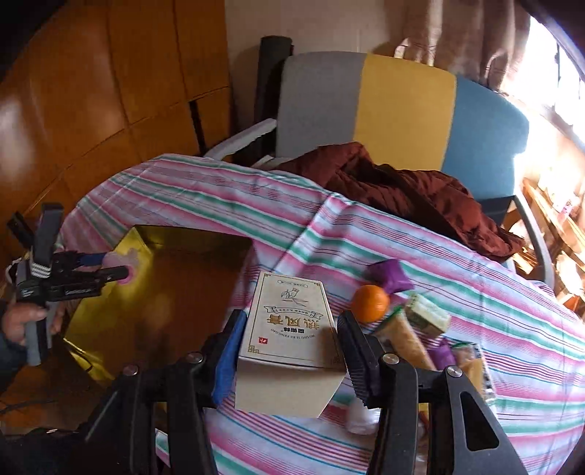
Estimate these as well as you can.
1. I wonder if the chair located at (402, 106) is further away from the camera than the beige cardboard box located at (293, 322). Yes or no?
Yes.
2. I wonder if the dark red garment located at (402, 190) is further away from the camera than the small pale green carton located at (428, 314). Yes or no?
Yes.
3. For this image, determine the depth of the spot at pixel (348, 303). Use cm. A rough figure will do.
30
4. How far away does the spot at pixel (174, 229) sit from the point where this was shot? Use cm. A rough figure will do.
35
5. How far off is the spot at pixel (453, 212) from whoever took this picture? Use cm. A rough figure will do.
43
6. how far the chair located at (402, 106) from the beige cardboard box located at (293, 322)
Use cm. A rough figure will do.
90
